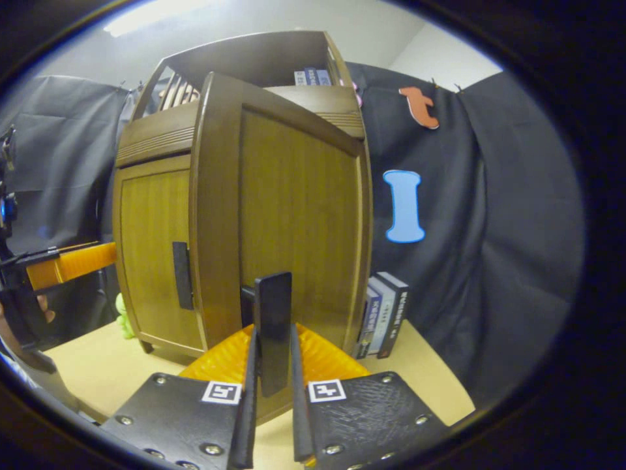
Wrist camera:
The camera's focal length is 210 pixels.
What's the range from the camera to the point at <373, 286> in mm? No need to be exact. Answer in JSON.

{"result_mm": 591}

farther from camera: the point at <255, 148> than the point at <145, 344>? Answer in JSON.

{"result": false}

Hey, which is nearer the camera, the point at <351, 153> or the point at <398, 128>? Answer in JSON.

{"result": "point at <351, 153>"}

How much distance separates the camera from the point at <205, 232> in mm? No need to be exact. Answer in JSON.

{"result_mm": 128}

